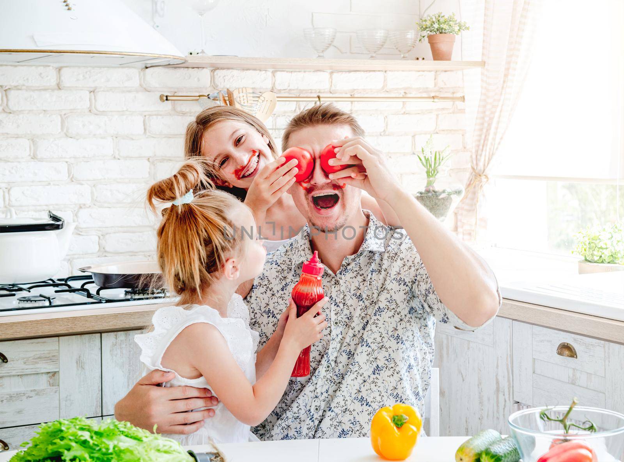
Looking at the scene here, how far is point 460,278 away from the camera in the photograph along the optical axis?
4.51 ft

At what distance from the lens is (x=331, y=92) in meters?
3.07

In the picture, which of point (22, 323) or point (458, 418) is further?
point (458, 418)

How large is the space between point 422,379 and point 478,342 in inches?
23.8

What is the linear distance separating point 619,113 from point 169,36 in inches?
78.1

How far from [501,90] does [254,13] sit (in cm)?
123

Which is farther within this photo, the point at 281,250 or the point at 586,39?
the point at 586,39

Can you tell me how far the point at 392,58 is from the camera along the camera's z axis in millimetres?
3193

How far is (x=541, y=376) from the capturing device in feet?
6.34

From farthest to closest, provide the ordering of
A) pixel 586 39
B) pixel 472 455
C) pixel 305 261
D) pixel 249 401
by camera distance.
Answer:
pixel 586 39, pixel 305 261, pixel 249 401, pixel 472 455

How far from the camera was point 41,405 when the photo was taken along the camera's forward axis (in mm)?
1973

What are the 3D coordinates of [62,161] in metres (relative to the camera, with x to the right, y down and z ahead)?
(-1.06, -0.29, 2.66)

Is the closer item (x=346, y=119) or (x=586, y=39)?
(x=346, y=119)

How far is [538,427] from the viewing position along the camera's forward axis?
2.99 ft

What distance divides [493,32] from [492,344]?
1.65 metres

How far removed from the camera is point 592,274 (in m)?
2.22

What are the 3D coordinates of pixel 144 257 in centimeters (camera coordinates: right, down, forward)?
(-75, 12, 279)

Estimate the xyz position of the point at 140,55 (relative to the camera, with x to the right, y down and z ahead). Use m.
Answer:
(-0.62, -0.63, 2.25)

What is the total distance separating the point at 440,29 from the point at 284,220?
4.85 feet

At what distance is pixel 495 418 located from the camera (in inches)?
83.4

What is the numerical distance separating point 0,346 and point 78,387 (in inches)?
10.5

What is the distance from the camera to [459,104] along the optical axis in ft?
10.8

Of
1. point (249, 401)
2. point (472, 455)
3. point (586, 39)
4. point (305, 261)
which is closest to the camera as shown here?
point (472, 455)
